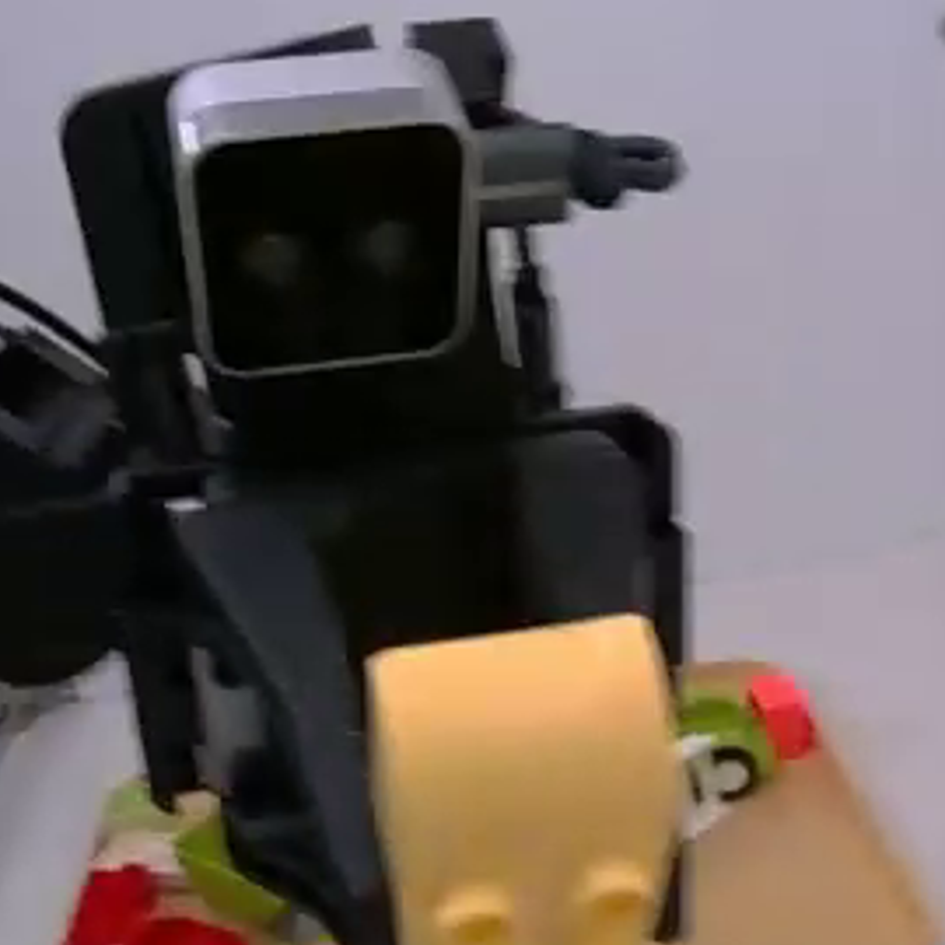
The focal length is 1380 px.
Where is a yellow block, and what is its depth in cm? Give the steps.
Pixel: (526, 743)
Opposite edges: (387, 842), (679, 805)
Apparent size = √((679 - 387)² + (842 - 805)²) = 294 px
Physical size ≈ 3.2 cm
Distance from the camera = focal length · physical size / apparent size = 1380 · 3.2 / 294 = 15.0 cm
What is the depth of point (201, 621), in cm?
20.6
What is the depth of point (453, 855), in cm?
14.9
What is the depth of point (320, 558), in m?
0.22
